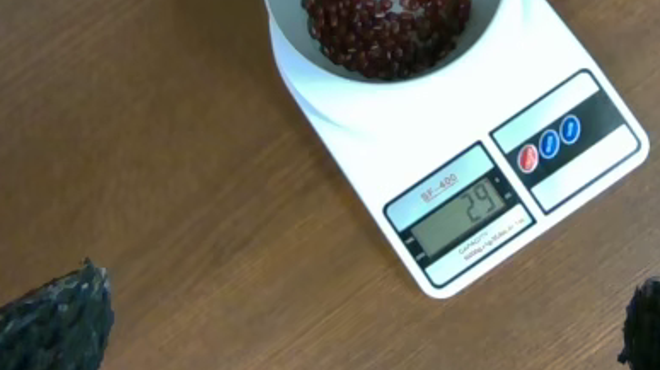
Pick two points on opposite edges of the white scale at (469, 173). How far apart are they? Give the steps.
Actual span: about 15.2 cm
Opposite edges: (344, 171), (561, 21)
Span in the image = sqrt((561 - 344)^2 + (171 - 21)^2) = 264 px
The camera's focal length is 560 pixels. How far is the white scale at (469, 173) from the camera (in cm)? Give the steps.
Depth = focal length * actual span / span in the image = 560 * 15.2 / 264 = 32.2 cm
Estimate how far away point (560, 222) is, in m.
0.320
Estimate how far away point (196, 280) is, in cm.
33.3
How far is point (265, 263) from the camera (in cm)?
33.2
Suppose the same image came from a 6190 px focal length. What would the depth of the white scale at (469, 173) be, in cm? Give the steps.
Depth = focal length * actual span / span in the image = 6190 * 15.2 / 264 = 356.4 cm
